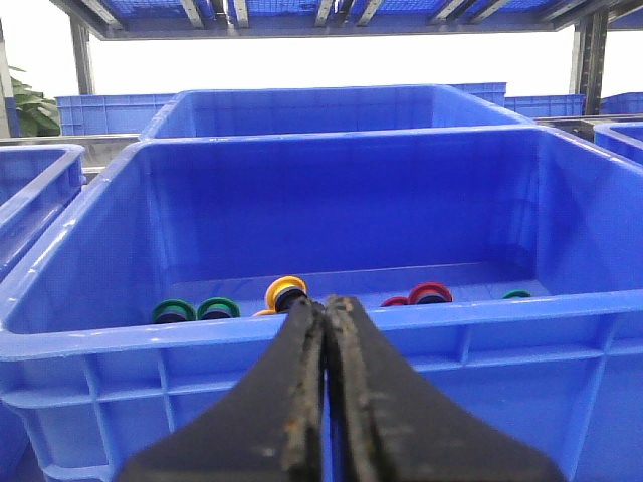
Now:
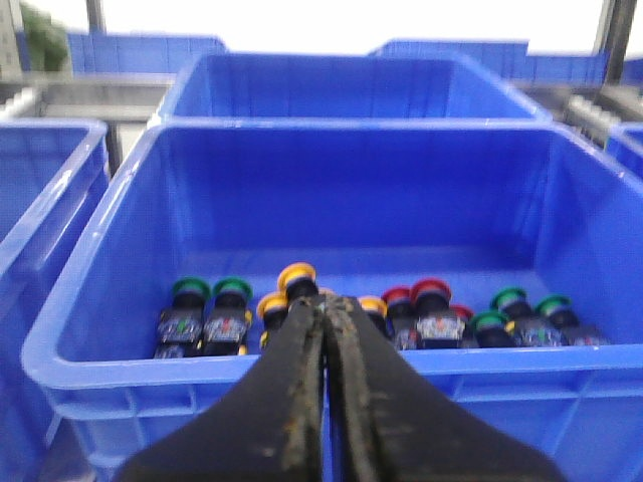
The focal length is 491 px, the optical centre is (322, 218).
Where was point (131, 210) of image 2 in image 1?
[104, 213]
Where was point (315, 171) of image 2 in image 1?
[302, 184]
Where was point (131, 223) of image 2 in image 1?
[104, 227]
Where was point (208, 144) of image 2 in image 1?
[189, 160]
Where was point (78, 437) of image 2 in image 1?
[32, 442]
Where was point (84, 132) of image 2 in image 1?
[61, 152]
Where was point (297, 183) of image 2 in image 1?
[284, 198]
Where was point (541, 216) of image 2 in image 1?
[537, 220]
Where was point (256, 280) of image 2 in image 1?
[244, 303]
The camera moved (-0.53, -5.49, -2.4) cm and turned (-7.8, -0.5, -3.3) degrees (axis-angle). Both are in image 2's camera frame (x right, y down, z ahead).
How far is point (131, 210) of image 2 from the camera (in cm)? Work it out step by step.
In image 1: (104, 213)
Lens distortion: small
Corrected for the turn = (104, 213) rotated by (7.8, 0.5, 3.3) degrees = (109, 133)
Parallax in y = 133 - 210 = -77 px
Pixels from centre = 133 - 218 = -85 px
Depth = (focal length × move down - pixels from centre × move ahead) / parallax = (491 × (-5.49) - (-85) × (-2.4)) / (-77) = (-2695.59 - 204) / (-77) = -2899.59 / (-77) = 37.7 cm
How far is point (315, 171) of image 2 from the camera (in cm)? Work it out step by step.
In image 1: (302, 184)
Lens distortion: small
Corrected for the turn = (302, 184) rotated by (7.8, 0.5, 3.3) degrees = (310, 115)
Parallax in y = 115 - 171 = -56 px
Pixels from centre = 115 - 218 = -103 px
Depth = (focal length × move down - pixels from centre × move ahead) / parallax = (491 × (-5.49) - (-103) × (-2.4)) / (-56) = (-2695.59 - 247.2) / (-56) = -2942.79 / (-56) = 52.5 cm
